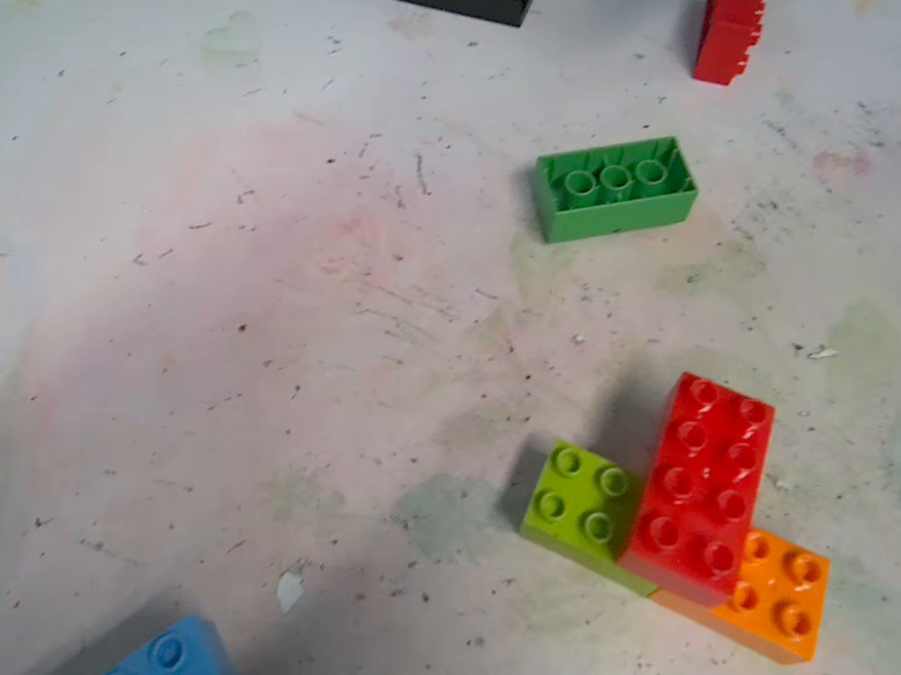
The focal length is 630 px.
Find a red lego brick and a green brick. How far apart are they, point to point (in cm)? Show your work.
Red lego brick: pixel (701, 490), depth ≈ 19.6 cm
Green brick: pixel (589, 498), depth ≈ 21.4 cm
Offset in the image plane ≈ 3.2 cm
Depth offset = 21.4 - 19.6 = 1.8 cm
Distance = √(offset in the image plane² + depth offset²) = √(3.2² + 1.8²) = 3.7 cm
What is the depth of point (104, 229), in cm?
29.5
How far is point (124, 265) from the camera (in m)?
0.285
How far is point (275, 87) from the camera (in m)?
0.333
